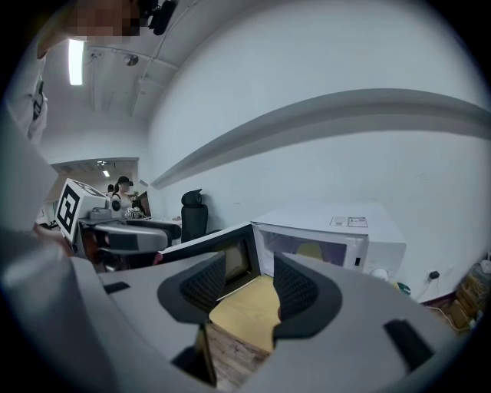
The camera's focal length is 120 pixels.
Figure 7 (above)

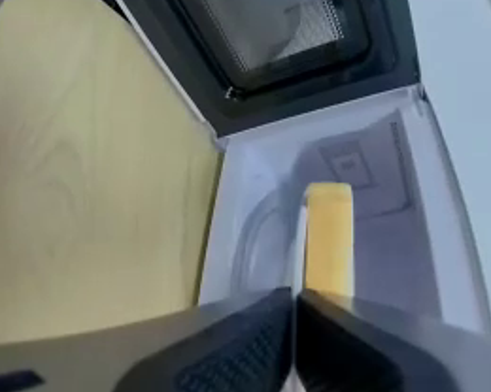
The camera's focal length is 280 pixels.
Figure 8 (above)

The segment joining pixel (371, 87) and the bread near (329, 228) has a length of 19 centimetres.
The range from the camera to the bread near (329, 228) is 12 centimetres.
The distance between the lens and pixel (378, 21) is 19 centimetres.
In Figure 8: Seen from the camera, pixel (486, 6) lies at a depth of 51 centimetres.
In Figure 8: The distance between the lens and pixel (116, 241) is 24 centimetres.
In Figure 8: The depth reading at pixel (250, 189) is 33 centimetres.
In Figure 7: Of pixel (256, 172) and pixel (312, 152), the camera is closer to pixel (312, 152).
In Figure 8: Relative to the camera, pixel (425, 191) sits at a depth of 20 centimetres.
